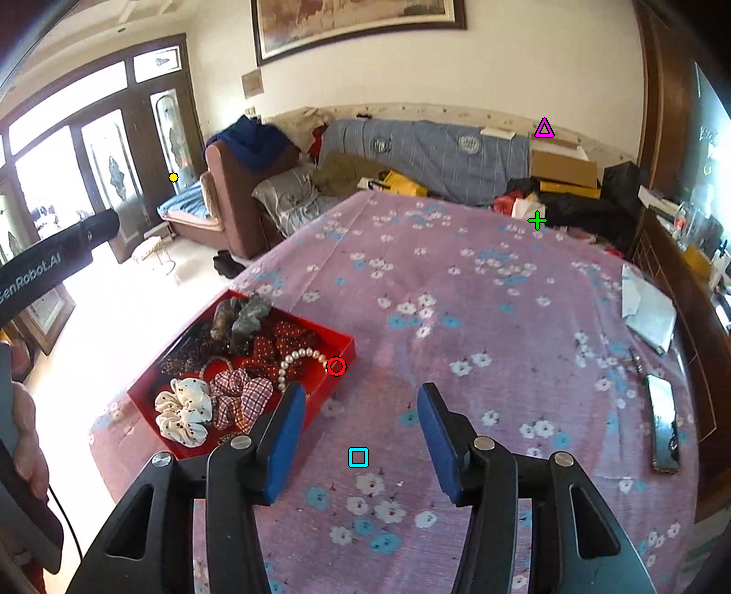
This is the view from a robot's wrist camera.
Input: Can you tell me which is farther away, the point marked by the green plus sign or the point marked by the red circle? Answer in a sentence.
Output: It's the point marked by the green plus sign.
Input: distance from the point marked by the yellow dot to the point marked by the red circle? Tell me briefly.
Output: Straight line: 376.8 centimeters.
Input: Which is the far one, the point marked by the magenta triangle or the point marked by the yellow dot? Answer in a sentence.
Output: The point marked by the yellow dot sits farther back.
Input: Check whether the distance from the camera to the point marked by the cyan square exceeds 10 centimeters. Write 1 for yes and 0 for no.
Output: 1
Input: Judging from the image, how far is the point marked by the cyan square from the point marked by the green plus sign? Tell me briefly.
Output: ~115.9 centimeters
